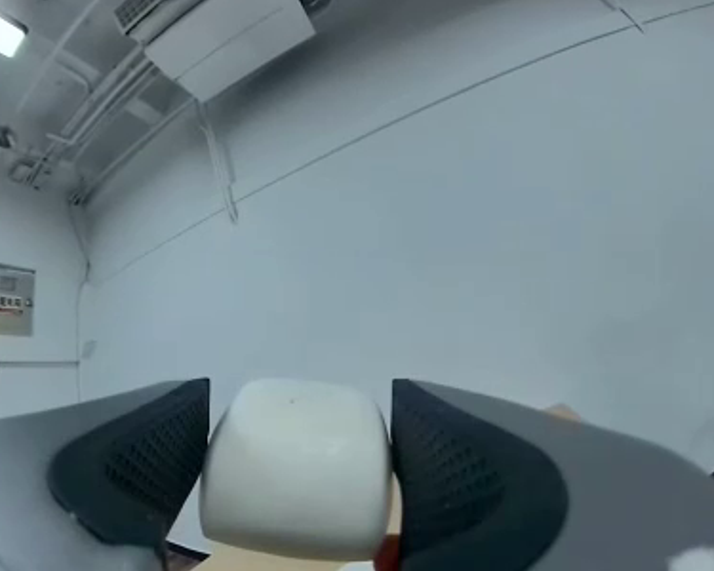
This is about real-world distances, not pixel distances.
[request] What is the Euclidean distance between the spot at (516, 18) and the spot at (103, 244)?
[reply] 3126 millimetres
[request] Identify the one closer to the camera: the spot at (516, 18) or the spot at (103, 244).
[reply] the spot at (516, 18)
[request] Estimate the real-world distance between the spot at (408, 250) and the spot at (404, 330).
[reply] 311 millimetres
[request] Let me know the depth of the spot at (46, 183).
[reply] 1395 millimetres
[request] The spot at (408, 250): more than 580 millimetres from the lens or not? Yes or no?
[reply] yes
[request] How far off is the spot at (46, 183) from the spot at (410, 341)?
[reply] 2843 millimetres
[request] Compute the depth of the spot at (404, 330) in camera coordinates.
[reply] 1125 millimetres
